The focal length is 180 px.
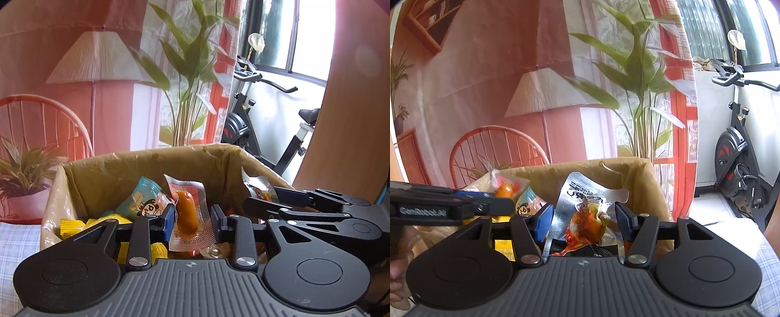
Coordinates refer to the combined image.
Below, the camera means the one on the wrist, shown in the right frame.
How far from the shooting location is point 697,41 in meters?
1.167

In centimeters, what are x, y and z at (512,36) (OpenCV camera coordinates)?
(-20.7, -37.1, 41.2)

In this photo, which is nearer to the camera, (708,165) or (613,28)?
(613,28)

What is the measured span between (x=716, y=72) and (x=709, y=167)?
80.7 cm

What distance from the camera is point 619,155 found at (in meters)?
0.541

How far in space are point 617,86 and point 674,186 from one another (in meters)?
0.373

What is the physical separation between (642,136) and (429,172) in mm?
804

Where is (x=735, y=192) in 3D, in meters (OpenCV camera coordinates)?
(1.010, 0.199, 0.882)

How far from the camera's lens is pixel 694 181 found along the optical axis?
0.569 metres

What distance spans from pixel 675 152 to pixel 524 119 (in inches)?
18.66

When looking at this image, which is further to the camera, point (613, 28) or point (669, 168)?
point (669, 168)

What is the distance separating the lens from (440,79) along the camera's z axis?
0.436m

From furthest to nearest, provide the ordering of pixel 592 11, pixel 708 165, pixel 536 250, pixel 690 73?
pixel 708 165 > pixel 690 73 > pixel 592 11 > pixel 536 250

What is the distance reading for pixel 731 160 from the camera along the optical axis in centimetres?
88.1

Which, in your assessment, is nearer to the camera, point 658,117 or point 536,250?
point 536,250

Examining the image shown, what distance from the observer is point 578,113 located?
0.497m

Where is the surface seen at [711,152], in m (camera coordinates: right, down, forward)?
(1.088, -0.084, 1.259)

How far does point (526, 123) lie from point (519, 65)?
172 mm

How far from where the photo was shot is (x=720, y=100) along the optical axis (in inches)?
43.92

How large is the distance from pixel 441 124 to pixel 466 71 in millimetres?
206

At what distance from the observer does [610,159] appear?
282 millimetres

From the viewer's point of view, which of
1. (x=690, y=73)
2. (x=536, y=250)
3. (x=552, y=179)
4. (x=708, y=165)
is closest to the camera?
(x=536, y=250)

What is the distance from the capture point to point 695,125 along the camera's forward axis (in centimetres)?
50.5
